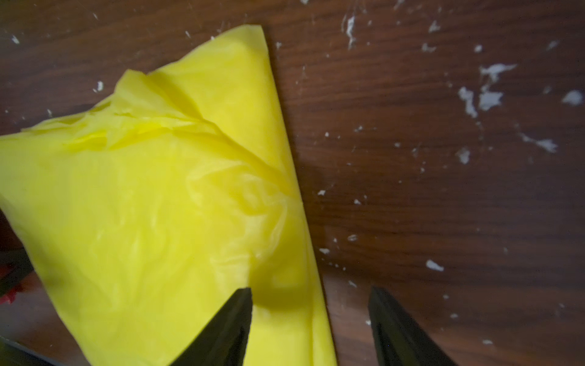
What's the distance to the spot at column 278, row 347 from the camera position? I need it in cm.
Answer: approx. 10.6 cm
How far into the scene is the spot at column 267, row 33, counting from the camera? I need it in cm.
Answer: approx. 9.5 cm
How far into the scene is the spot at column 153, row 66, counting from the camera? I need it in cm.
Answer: approx. 11.5 cm
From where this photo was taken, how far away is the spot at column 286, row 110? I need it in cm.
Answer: approx. 9.9 cm
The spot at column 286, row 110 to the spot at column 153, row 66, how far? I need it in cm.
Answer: approx. 8.3 cm
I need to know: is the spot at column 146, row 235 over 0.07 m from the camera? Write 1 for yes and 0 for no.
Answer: 1
